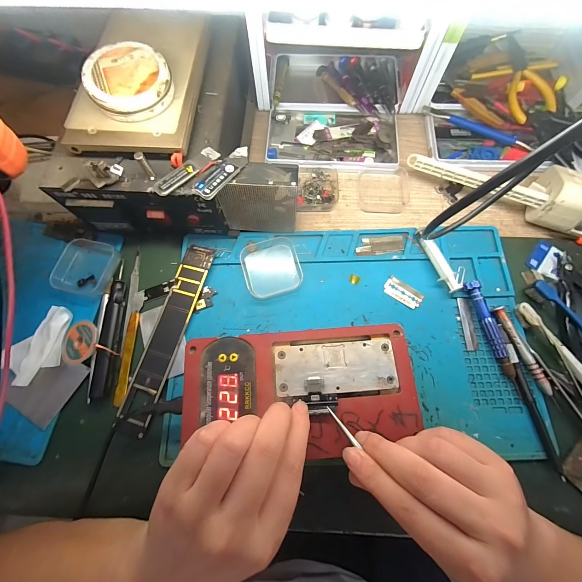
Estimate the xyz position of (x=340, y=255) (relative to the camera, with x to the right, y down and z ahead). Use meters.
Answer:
(0.059, -0.042, 0.323)

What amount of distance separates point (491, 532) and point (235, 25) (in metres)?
0.509

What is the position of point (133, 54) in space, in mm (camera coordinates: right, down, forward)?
(-145, -218, 250)

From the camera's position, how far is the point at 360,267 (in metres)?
0.318

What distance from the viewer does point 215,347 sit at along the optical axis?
0.784 feet

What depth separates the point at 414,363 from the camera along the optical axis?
11.24 inches

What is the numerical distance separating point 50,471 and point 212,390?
0.188 meters

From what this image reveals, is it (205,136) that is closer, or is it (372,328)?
(372,328)

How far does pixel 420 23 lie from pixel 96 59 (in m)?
0.333

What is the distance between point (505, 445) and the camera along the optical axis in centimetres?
25.9

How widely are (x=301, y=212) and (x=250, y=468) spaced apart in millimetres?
280

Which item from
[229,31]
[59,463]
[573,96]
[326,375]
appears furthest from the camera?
[573,96]

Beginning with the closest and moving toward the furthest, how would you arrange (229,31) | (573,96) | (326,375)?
(326,375)
(229,31)
(573,96)

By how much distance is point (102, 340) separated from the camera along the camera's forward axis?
284 mm

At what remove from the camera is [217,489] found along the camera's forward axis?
15.0cm

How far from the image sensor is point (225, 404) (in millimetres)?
225

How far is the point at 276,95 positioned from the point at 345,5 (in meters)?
0.118

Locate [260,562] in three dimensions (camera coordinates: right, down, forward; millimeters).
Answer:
(-17, 147, 147)

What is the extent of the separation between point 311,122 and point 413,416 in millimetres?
385

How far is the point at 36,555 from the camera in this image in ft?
0.667

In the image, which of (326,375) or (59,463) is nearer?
(326,375)

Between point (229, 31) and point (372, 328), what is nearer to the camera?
point (372, 328)

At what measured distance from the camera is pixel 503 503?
0.510 feet
